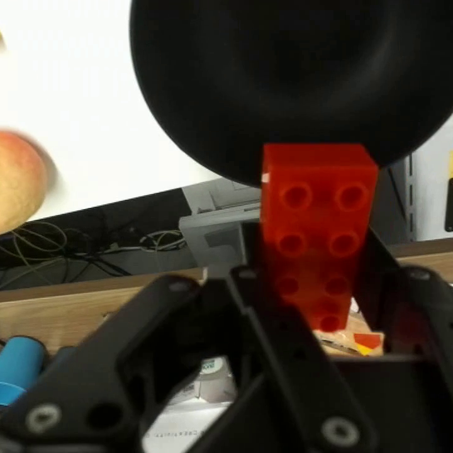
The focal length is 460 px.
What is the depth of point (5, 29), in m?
0.294
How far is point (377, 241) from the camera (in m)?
0.150
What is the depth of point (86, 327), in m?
0.696
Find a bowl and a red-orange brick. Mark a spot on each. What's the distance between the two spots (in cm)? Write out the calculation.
Bowl: at (206, 94), depth ≈ 28.1 cm
Red-orange brick: at (313, 207), depth ≈ 14.1 cm
Gap in the image plane ≈ 8.4 cm
Depth gap = 28.1 - 14.1 = 14.0 cm
Total distance = √(gap in the image plane² + depth gap²) = √(8.4² + 14.0²) = 16.3 cm
